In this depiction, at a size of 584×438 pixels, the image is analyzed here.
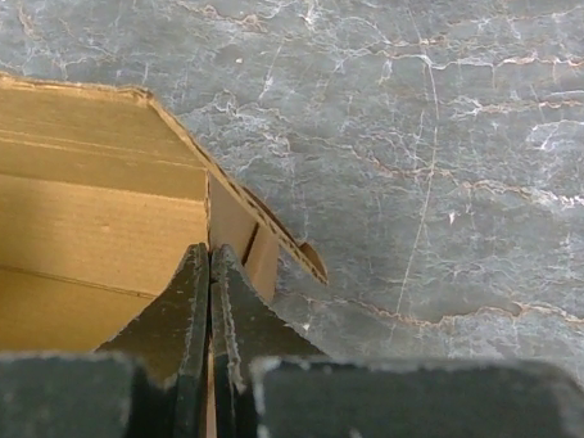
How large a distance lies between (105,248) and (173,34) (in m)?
0.115

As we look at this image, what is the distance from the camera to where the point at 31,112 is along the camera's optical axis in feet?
0.398

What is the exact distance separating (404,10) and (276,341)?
0.721 ft

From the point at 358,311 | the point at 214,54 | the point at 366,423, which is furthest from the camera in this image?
the point at 214,54

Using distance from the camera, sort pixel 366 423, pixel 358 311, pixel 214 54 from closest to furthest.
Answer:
1. pixel 366 423
2. pixel 358 311
3. pixel 214 54

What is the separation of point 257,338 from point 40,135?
3.79 inches

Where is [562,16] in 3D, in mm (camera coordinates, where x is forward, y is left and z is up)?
(256, -117, 89)

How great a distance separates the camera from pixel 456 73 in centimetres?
25.5

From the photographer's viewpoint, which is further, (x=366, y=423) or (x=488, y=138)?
(x=488, y=138)

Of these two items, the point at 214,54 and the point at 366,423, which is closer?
the point at 366,423

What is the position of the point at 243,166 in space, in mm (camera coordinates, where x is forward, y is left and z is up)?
(255, 23, 24)

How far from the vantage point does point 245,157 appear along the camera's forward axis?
256mm

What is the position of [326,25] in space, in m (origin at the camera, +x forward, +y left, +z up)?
(0.266, -0.016, 0.093)

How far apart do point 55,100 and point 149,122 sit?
20 mm

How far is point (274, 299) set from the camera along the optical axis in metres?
0.241

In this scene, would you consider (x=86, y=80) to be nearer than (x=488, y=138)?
No

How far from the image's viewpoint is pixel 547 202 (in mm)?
240

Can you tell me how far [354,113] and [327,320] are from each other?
93mm

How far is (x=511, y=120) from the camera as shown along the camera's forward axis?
0.814 ft

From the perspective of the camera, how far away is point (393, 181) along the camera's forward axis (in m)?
0.247

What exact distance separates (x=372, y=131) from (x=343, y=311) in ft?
0.263

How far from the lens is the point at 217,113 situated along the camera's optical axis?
0.859ft

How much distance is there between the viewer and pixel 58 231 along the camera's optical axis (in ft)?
0.781
